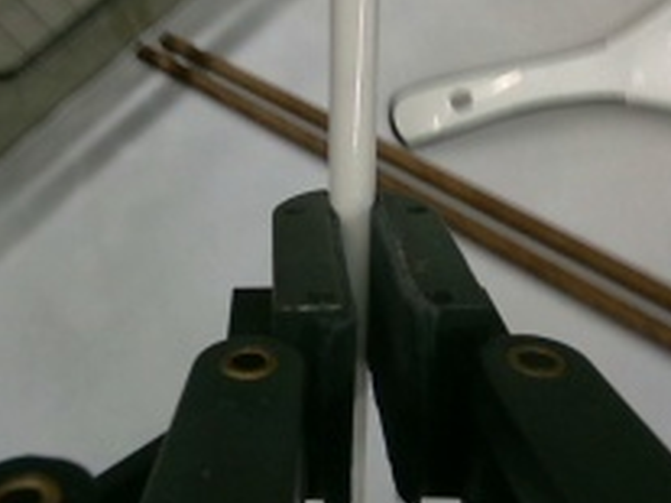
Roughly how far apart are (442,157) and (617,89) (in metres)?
0.056

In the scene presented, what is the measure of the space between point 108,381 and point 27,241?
1.81 inches

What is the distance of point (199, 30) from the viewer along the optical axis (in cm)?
21.4

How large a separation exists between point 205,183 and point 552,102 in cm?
10.5

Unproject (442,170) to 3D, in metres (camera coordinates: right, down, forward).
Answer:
(0.031, -0.024, 0.211)

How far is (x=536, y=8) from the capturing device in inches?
9.01

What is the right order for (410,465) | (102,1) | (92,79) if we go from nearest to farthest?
(410,465)
(102,1)
(92,79)

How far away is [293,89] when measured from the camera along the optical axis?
0.213 m

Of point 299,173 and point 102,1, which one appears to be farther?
point 299,173

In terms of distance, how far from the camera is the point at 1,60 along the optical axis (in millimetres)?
163

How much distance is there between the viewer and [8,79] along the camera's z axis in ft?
0.557

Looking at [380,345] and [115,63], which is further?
[115,63]

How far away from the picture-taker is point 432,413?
0.240ft

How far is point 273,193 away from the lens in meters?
0.205

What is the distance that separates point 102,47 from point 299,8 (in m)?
0.064

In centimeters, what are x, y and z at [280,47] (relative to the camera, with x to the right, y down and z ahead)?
(-1.7, -6.4, 21.6)

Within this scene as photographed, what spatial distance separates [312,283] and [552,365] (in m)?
0.025

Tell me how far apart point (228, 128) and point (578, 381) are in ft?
0.526

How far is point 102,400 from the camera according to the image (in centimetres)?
18.7

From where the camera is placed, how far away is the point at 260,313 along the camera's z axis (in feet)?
0.287

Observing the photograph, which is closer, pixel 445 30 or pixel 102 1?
pixel 102 1

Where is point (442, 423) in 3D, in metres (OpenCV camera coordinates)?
(0.011, 0.017, 0.074)

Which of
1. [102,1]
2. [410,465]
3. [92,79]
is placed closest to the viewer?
[410,465]
